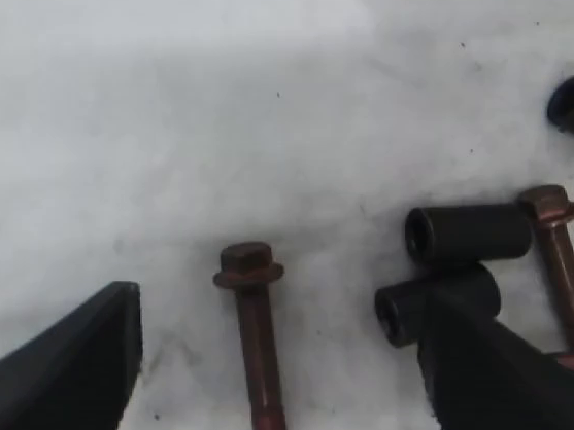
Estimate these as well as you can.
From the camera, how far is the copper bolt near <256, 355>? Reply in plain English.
Depth: 15 cm.
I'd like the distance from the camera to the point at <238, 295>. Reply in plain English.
14 cm, roughly.
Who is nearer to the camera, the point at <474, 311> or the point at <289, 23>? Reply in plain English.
It's the point at <474, 311>.
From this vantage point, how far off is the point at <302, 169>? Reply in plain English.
Maybe 16 cm.
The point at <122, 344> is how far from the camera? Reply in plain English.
11 cm from the camera.
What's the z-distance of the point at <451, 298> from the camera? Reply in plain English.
About 11 cm from the camera.
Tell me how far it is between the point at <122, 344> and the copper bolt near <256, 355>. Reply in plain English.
5 cm
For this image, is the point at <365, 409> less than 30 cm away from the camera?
yes
